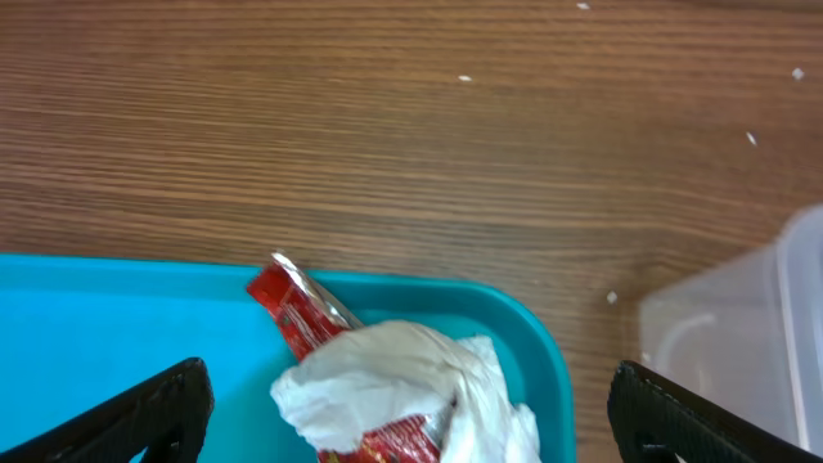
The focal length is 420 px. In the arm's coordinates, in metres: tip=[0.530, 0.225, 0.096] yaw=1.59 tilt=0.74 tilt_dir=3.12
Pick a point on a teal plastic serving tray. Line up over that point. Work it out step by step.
Teal plastic serving tray: pixel (107, 319)
Going straight down, the gripper lands at: (402, 375)
Error right in the image ≈ -0.137 m
Error up in the image ≈ 0.023 m
Image right, in the arm's axes = (cos(yaw), sin(yaw)) = (cos(1.59), sin(1.59)) = (-0.019, 1.000)
Image up, in the arm's axes = (-sin(yaw), cos(yaw)) = (-1.000, -0.019)
Move = error right × image right + error up × image up = -0.137 × (-0.019, 1.000) + 0.023 × (-1.000, -0.019) = (-0.020, -0.137) m
Target = tip + move = (0.530, 0.225) + (-0.020, -0.137) = (0.510, 0.088) m
Distance to move = √((-0.020)² + (-0.137)²) = 0.138 m
Lined up before moving (within 0.02 m)? 0.138 ≥ 0.02, so no
